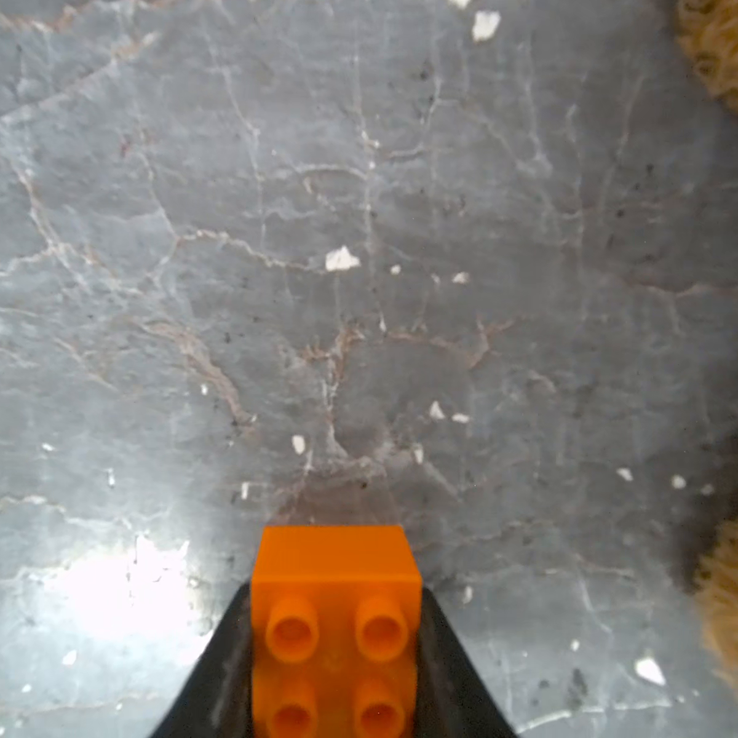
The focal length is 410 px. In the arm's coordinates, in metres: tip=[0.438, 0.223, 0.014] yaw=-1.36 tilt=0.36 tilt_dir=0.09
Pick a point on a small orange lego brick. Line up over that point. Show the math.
Small orange lego brick: at (336, 612)
Going straight down, the gripper lands at: (342, 606)
Offset right in the image ≈ -0.002 m
Offset up in the image ≈ 0.013 m
Image right, in the arm's axes = (cos(yaw), sin(yaw)) = (cos(-1.36), sin(-1.36)) = (0.209, -0.978)
Image up, in the arm's axes = (-sin(yaw), cos(yaw)) = (0.978, 0.209)
Move = offset right · image right + offset up · image up = -0.002 · (0.209, -0.978) + 0.013 · (0.978, 0.209) = (0.012, 0.005) m
Goal = tip + move = (0.438, 0.223) + (0.012, 0.005) = (0.450, 0.228) m
Length of the move = √(0.012² + 0.005²) = 0.013 m
Already lined up (within 0.02 m)? 0.013 < 0.02, so yes
